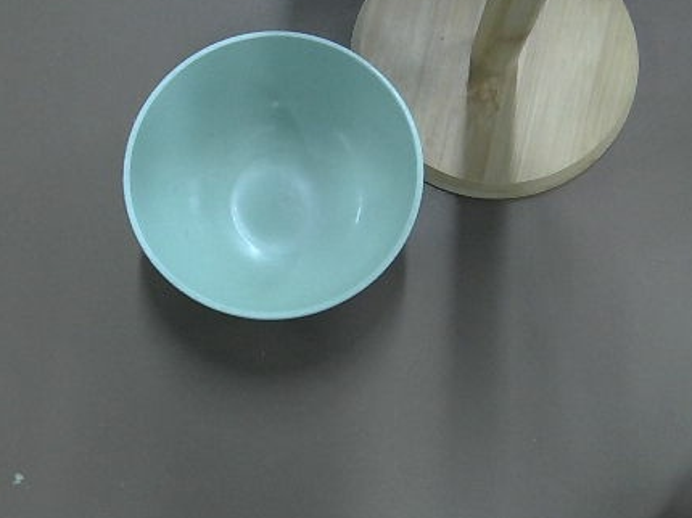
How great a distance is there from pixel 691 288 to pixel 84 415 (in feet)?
1.015

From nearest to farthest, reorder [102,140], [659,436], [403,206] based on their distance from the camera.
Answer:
[403,206]
[659,436]
[102,140]

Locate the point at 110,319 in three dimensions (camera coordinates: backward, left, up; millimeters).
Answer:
(-376, 120, -31)

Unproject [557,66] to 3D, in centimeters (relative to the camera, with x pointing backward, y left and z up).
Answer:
(-38.7, -10.9, 9.9)

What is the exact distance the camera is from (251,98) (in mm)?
367

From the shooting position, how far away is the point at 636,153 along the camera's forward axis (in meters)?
0.389

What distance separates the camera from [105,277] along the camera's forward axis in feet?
1.245

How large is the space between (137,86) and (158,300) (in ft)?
0.384

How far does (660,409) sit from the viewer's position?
1.198ft

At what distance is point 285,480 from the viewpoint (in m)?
0.360

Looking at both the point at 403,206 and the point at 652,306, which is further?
the point at 652,306

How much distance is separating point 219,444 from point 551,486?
6.37 inches

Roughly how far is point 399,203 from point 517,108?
0.093 metres

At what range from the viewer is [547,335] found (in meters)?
0.372

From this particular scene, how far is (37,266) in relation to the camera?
38.1cm

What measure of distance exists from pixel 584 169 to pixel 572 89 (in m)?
0.042

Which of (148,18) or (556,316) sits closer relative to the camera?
(556,316)

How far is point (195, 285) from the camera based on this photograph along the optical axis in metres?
0.328

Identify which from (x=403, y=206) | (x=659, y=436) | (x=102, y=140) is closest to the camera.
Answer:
(x=403, y=206)

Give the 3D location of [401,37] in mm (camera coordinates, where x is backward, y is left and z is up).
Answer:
(-392, -29, 116)

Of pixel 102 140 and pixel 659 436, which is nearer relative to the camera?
pixel 659 436

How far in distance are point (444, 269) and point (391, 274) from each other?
27 mm

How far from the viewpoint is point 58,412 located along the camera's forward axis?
367 mm
